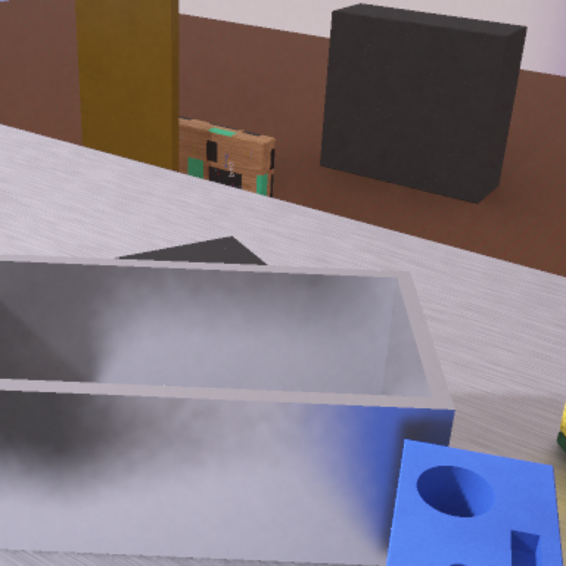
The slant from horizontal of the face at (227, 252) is 0°.
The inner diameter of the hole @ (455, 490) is 0.024 m.
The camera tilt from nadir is 63°.
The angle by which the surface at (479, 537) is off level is 0°.
